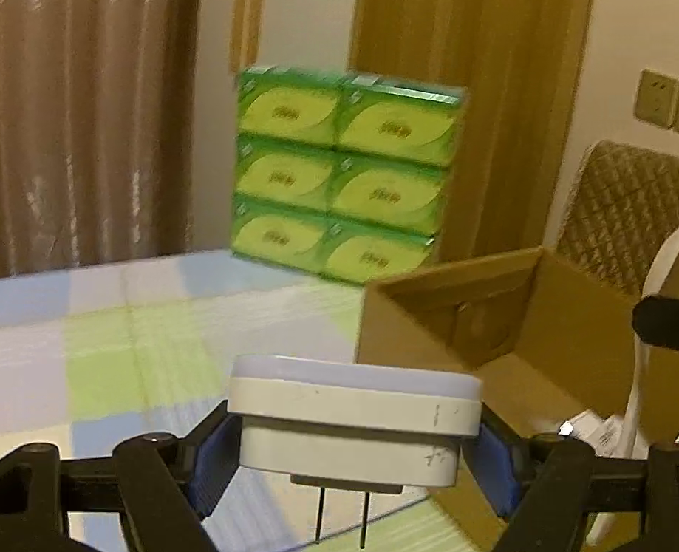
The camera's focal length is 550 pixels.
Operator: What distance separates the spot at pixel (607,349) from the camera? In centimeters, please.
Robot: 47.4
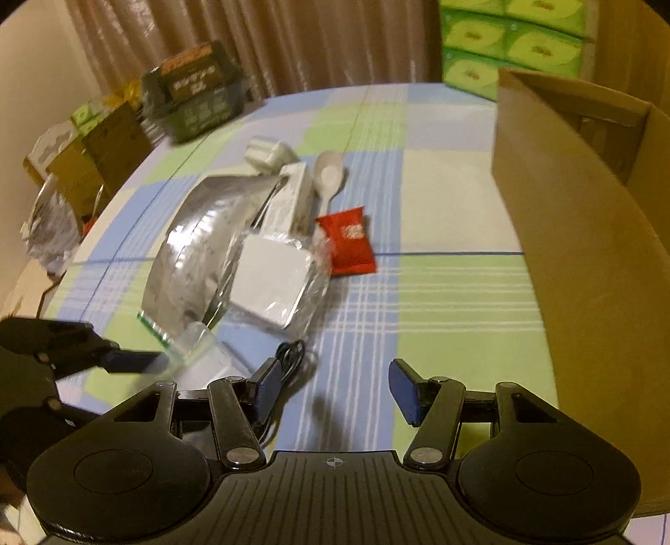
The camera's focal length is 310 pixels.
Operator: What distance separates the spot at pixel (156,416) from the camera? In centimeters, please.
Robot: 6.5
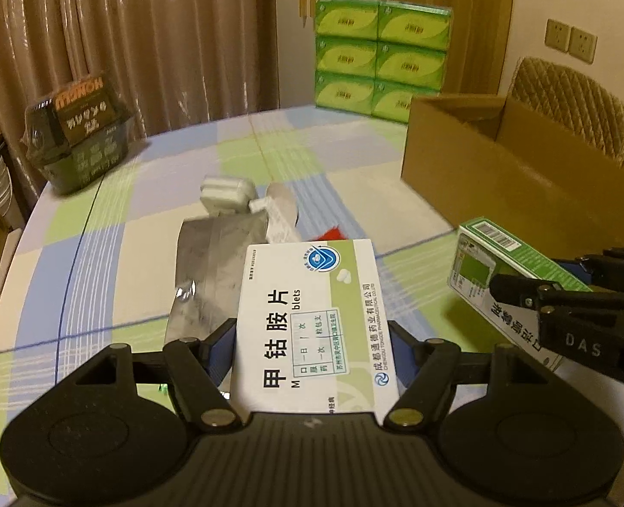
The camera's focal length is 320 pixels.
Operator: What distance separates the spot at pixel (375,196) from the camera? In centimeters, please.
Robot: 42.1
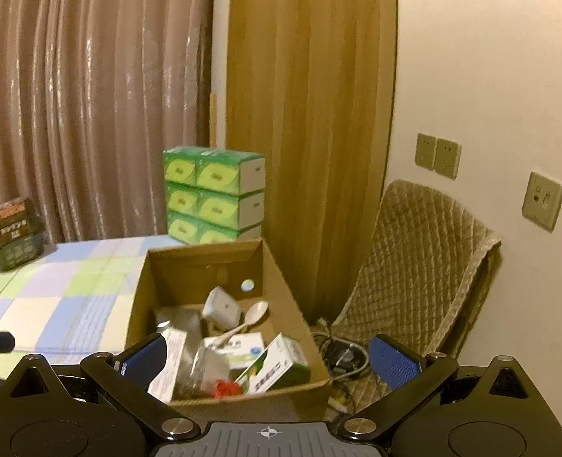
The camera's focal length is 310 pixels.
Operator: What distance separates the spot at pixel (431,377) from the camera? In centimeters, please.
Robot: 7.1
